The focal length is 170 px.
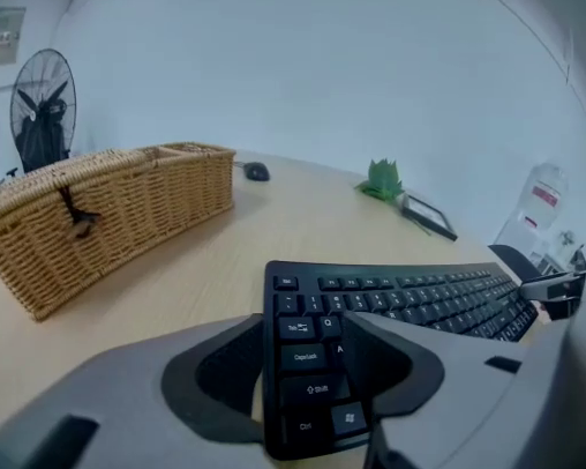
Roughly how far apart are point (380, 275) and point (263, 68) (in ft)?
2.839

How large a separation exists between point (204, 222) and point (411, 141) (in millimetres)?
885

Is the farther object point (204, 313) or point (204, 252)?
point (204, 252)

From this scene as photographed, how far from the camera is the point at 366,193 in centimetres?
48.0

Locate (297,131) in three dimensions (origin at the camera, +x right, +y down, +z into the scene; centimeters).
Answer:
(1.7, -45.4, 69.2)

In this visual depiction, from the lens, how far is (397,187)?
46.2cm

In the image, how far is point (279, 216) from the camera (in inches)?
10.88

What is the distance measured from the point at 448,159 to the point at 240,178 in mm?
963

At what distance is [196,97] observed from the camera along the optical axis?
2.065 feet

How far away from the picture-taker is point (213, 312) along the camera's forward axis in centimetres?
12.7

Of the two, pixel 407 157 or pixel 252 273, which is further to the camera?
pixel 407 157

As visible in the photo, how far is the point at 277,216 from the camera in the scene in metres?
0.275

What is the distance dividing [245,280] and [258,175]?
30.9 centimetres

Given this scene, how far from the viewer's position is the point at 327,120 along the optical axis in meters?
0.655

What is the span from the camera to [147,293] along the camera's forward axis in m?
0.123

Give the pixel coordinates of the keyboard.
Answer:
(408, 297)

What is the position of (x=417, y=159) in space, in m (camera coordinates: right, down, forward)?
(0.592, -0.351, 0.683)

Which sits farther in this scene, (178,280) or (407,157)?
(407,157)
